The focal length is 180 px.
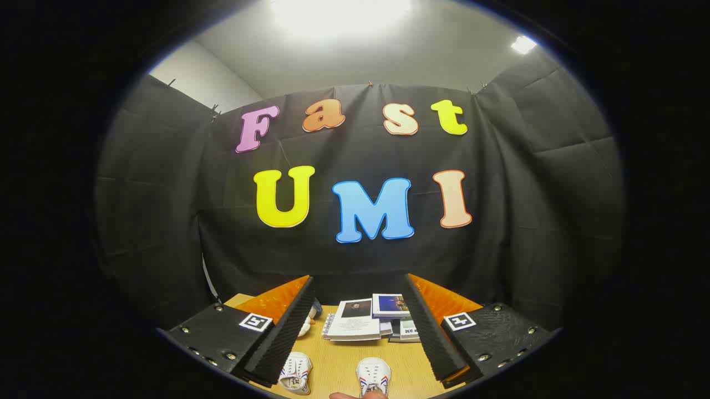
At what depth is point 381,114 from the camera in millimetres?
859

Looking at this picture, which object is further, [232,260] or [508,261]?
[232,260]

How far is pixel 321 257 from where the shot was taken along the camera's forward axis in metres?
0.803

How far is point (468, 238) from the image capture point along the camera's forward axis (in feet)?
2.540

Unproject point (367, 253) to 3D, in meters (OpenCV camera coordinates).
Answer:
(0.033, 0.242, 0.795)

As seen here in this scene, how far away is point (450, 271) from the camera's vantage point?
769 millimetres

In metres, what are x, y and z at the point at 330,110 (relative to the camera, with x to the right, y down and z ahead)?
(-0.169, -0.626, 0.888)

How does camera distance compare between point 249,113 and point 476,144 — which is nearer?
point 476,144

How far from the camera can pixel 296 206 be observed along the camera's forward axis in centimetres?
82.4

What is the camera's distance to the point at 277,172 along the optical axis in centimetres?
84.9

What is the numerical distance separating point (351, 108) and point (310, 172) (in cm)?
47.6

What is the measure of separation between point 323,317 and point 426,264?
0.551m

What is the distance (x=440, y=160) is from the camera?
0.813m

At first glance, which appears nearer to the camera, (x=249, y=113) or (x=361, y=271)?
(x=361, y=271)

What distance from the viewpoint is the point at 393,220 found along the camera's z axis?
797 millimetres

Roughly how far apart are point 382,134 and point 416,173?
0.929ft

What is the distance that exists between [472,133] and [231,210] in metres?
1.457
